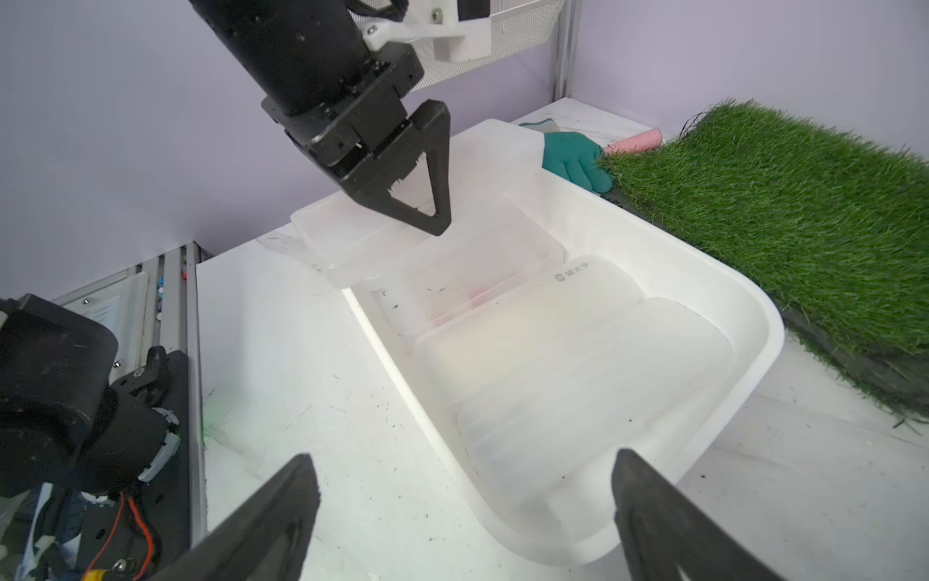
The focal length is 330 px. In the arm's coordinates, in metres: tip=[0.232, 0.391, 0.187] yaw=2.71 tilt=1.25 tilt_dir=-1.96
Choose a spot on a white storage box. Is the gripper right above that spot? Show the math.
White storage box: at (754, 322)
Going straight down, the gripper lands at: (488, 560)
Error right in the image ≈ 0.194 m
Error up in the image ≈ 0.114 m
Image right, in the arm's axes = (cos(yaw), sin(yaw)) = (cos(2.71), sin(2.71)) = (-0.908, 0.418)
Image up, in the arm's axes = (-sin(yaw), cos(yaw)) = (-0.418, -0.908)
Move = error right × image right + error up × image up = 0.194 × (-0.908, 0.418) + 0.114 × (-0.418, -0.908) = (-0.224, -0.022) m
Target = tip + move = (0.232, 0.391) + (-0.224, -0.022) = (0.008, 0.369) m
Distance to move = √((-0.224)² + (-0.022)²) = 0.225 m
Lined up (within 0.02 m)? 0.225 ≥ 0.02, so no
